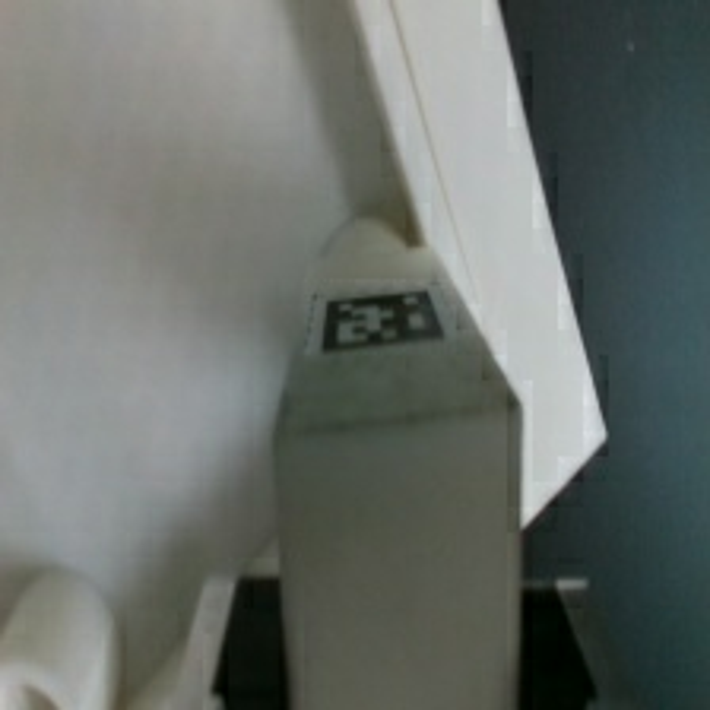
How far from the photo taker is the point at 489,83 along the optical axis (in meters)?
0.117

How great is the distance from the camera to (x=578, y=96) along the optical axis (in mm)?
147

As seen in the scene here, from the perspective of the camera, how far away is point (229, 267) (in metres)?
0.145

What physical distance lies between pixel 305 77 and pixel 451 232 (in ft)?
0.158

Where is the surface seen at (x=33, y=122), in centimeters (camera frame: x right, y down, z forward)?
(-8.8, -3.4, 13.5)

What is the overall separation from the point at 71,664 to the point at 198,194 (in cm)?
8.3

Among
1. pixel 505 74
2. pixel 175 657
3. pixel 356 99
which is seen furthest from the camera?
pixel 175 657

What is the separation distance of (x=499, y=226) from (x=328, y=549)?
7.7 cm

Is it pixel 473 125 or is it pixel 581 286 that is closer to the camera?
pixel 473 125

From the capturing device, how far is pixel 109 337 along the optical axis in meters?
0.147

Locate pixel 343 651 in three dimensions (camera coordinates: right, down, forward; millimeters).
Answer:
(-2, 23, 67)

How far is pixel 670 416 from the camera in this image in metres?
0.167

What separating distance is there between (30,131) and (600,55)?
0.160m

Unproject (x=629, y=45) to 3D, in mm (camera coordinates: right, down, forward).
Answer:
(78, -50, 146)

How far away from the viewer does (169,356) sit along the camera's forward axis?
0.489 feet

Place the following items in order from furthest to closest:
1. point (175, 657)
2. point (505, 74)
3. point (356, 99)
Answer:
point (175, 657), point (356, 99), point (505, 74)

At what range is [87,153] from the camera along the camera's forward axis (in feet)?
0.450

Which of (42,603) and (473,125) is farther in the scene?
(42,603)

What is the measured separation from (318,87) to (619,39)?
8.7cm

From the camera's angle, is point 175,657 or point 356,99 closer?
point 356,99

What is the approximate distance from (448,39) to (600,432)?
72mm

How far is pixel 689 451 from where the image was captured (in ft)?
0.558

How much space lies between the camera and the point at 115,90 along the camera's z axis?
0.135 meters
